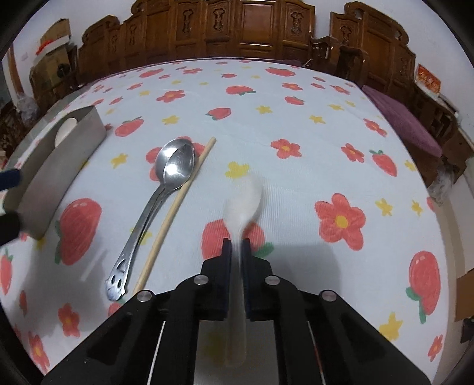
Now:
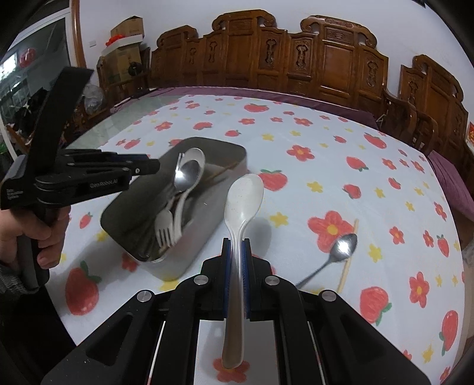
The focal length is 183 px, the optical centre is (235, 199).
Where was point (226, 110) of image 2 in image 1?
[122, 84]
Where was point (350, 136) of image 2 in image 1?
[246, 71]
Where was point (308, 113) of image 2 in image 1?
[204, 64]
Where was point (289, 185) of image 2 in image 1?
[142, 127]
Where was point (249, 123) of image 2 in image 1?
[136, 87]
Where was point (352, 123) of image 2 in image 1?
[256, 62]
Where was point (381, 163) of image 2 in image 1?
[280, 86]
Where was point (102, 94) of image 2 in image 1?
[36, 104]
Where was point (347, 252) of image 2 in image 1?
[174, 174]
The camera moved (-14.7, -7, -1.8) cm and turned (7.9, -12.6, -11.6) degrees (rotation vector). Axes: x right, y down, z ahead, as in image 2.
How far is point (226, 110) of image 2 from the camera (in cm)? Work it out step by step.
In image 1: (122, 84)
Lens distortion: too large to triangulate
Depth by eye: about 52.0 cm
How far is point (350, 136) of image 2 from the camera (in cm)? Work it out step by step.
In image 1: (246, 71)
Lens distortion: too large to triangulate
Depth by eye: about 40.4 cm
